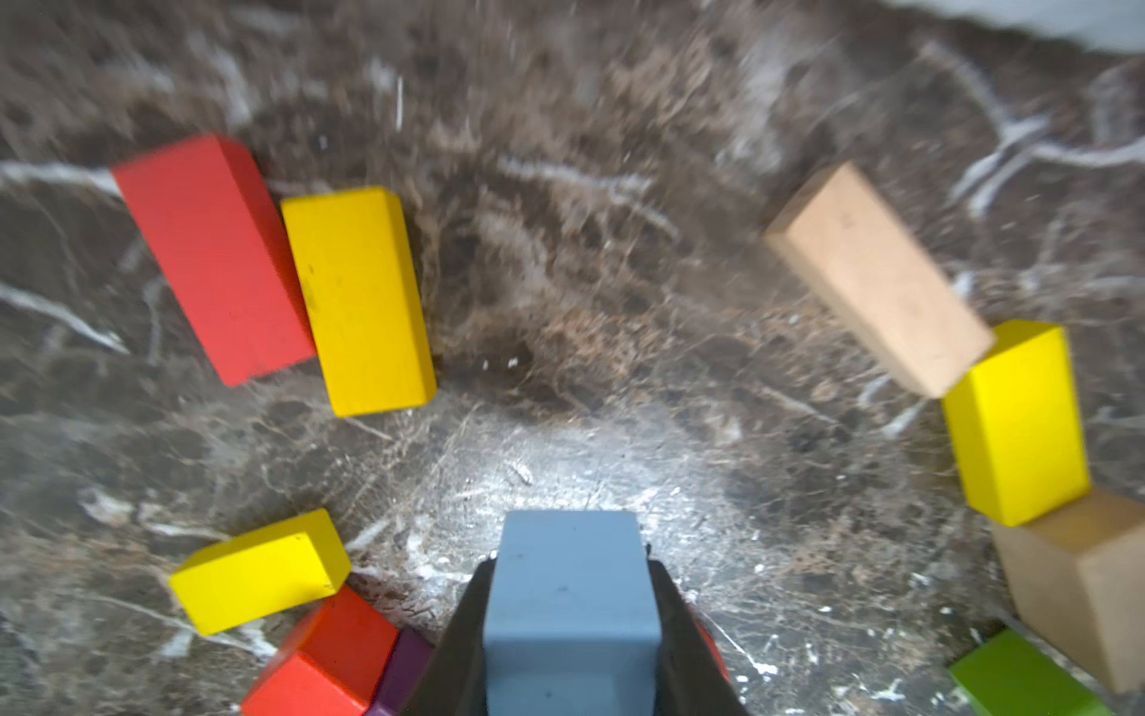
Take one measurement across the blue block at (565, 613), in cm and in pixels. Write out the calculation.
True size ~ 3.0 cm
Opposite edges: (486, 613), (658, 613)
Size in pixels = 658 - 486 = 172 px
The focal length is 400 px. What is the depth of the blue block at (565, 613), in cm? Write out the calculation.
Depth = focal length * true size / size in pixels = 400 * 3.0 / 172 = 7.0 cm
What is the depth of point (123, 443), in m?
0.135
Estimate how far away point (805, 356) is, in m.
0.139
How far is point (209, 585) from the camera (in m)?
0.132
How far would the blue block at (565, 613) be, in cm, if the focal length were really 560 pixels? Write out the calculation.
Depth = focal length * true size / size in pixels = 560 * 3.0 / 172 = 9.8 cm
